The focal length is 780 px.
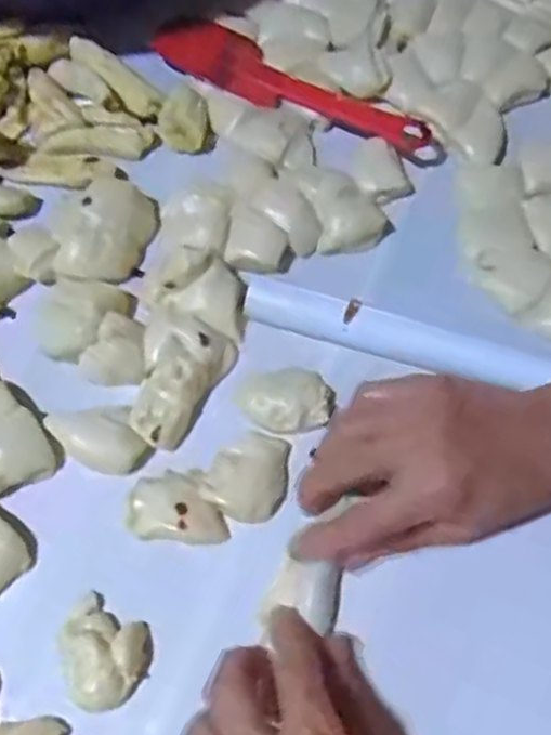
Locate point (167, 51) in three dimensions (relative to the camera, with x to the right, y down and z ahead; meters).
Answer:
(-0.073, -0.214, 0.536)

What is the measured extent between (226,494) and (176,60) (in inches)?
12.05

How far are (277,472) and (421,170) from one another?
0.226 metres

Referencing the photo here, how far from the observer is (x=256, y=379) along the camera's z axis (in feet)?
1.458

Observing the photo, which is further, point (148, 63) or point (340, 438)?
point (148, 63)

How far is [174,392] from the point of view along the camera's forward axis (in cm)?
42.2

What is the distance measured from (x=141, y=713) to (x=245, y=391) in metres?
0.176

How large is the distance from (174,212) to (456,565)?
270 mm

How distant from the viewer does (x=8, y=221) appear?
0.489 meters

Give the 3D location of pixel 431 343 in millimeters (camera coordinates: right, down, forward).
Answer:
(88, -13, 438)

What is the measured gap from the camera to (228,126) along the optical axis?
0.516 meters

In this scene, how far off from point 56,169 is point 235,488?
0.794ft

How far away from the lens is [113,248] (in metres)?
0.465

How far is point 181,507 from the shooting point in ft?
1.307

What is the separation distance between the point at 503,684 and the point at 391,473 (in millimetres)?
155

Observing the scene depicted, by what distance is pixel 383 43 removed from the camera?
54.3cm

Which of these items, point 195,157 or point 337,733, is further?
point 195,157

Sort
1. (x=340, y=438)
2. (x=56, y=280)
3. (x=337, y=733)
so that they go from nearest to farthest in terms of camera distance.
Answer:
(x=337, y=733) → (x=340, y=438) → (x=56, y=280)

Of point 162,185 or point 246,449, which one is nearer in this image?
point 246,449

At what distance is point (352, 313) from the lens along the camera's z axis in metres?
0.441

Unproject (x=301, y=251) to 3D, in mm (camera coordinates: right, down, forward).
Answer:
(16, -70, 477)

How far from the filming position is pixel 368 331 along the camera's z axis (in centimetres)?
44.1

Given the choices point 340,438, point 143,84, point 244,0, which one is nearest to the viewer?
point 340,438
